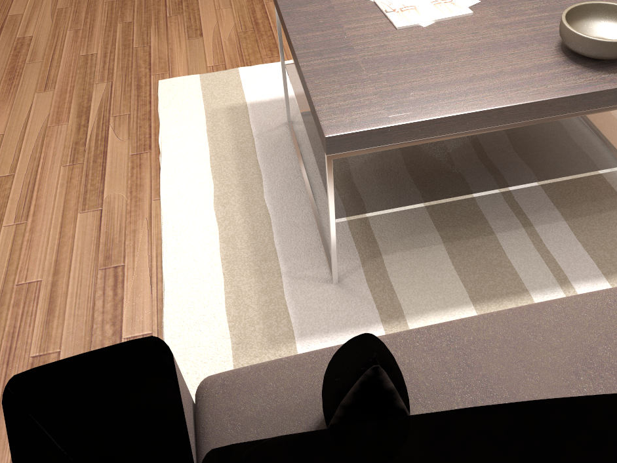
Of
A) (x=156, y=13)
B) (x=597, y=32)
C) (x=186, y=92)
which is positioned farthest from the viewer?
(x=156, y=13)

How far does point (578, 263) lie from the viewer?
1745mm

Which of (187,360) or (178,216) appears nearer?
(187,360)

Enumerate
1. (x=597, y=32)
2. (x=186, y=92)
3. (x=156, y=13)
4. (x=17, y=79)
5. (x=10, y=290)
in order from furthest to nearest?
(x=156, y=13)
(x=17, y=79)
(x=186, y=92)
(x=10, y=290)
(x=597, y=32)

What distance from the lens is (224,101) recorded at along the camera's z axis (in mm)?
2467

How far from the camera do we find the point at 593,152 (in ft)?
5.55

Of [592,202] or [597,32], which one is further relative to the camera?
[592,202]

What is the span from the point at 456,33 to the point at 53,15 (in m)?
2.43

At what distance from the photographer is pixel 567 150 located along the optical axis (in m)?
1.70

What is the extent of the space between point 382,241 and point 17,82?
75.8 inches

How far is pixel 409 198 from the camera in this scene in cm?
161

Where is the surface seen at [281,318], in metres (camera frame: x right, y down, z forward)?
(-0.08, 0.25, 1.68)

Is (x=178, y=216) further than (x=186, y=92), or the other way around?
(x=186, y=92)

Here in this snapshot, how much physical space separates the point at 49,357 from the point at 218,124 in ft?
3.66

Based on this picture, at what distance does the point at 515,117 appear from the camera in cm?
142

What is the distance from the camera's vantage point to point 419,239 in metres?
1.85

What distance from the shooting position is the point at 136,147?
230 cm

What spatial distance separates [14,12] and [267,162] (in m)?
2.04

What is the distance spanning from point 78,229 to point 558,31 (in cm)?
163

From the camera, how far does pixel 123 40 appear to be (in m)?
2.91

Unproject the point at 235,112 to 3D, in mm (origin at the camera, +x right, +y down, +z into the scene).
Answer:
(-303, -492, 2405)

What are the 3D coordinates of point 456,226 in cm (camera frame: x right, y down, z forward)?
(48, -2, 188)

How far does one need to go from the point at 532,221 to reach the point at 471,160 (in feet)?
1.15
